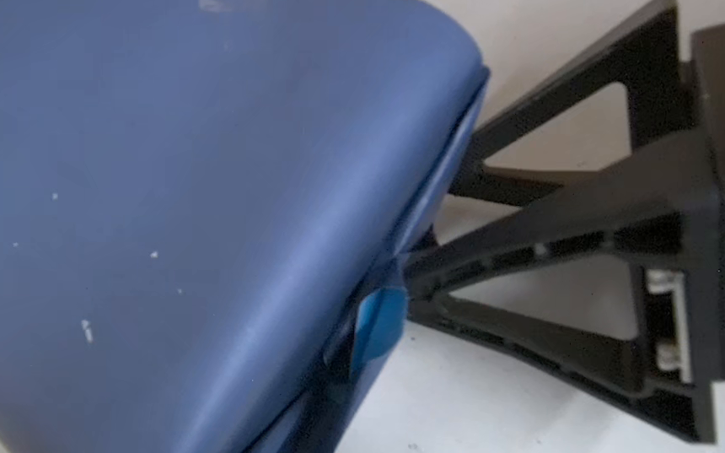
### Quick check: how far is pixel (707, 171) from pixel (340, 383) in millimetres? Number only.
92

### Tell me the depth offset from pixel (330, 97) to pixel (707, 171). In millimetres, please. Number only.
-30

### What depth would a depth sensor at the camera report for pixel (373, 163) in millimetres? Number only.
150

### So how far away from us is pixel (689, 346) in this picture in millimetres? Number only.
140

